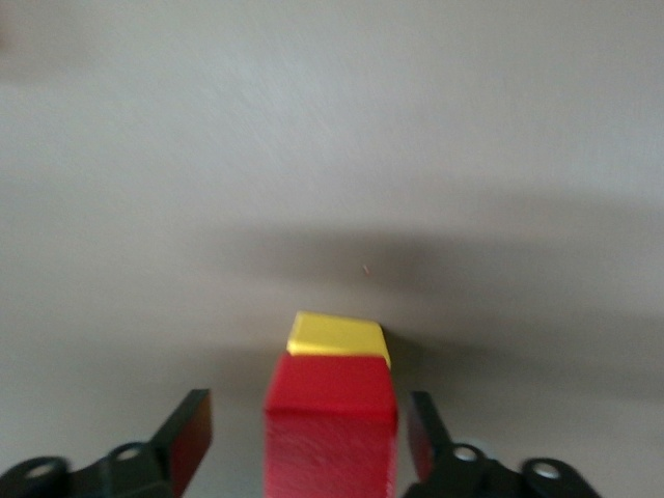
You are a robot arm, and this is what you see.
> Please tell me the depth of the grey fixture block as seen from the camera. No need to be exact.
I can't tell, because I don't see any grey fixture block.
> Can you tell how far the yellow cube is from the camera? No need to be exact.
Looks like 22 centimeters.
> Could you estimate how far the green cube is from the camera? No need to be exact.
I can't see the green cube here.
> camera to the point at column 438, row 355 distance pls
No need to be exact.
The camera is 25 centimeters from the point at column 438, row 355.
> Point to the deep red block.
column 332, row 425
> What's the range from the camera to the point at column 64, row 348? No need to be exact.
I'd estimate 25 centimeters.
